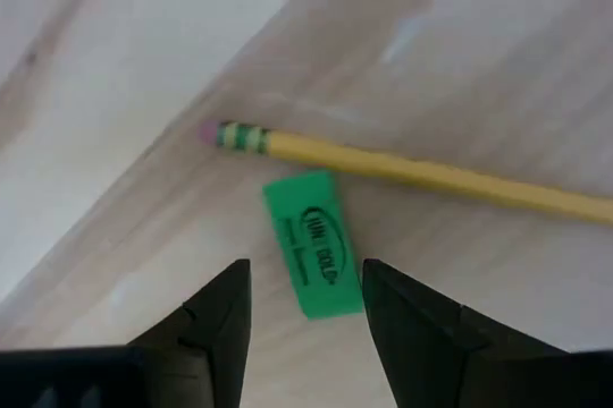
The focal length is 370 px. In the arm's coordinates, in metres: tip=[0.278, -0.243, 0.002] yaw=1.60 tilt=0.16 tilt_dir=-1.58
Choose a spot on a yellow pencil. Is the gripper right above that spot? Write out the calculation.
Yellow pencil: pixel (237, 136)
Where the gripper would land: (310, 260)
Offset right in the picture ≈ -0.023 m
Offset up in the picture ≈ 0.038 m
Picture right, in the arm's axes = (cos(yaw), sin(yaw)) = (cos(1.60), sin(1.60)) = (-0.029, 1.000)
Picture up, in the arm's axes = (-sin(yaw), cos(yaw)) = (-1.000, -0.029)
Move = offset right · picture right + offset up · picture up = -0.023 · (-0.029, 1.000) + 0.038 · (-1.000, -0.029) = (-0.037, -0.024) m
Goal = tip + move = (0.278, -0.243) + (-0.037, -0.024) = (0.241, -0.267) m
Distance to move = √((-0.037)² + (-0.024)²) = 0.044 m
Lined up (within 0.02 m)? 0.044 ≥ 0.02, so no
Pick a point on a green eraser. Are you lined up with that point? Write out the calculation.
Green eraser: pixel (302, 203)
Where the gripper would land: (310, 260)
Offset right in the picture ≈ -0.002 m
Offset up in the picture ≈ 0.019 m
Picture right, in the arm's axes = (cos(yaw), sin(yaw)) = (cos(1.60), sin(1.60)) = (-0.029, 1.000)
Picture up, in the arm's axes = (-sin(yaw), cos(yaw)) = (-1.000, -0.029)
Move = offset right · picture right + offset up · picture up = -0.002 · (-0.029, 1.000) + 0.019 · (-1.000, -0.029) = (-0.019, -0.003) m
Goal = tip + move = (0.278, -0.243) + (-0.019, -0.003) = (0.259, -0.246) m
Distance to move = √((-0.019)² + (-0.003)²) = 0.019 m
Lined up (within 0.02 m)? 0.019 < 0.02, so yes
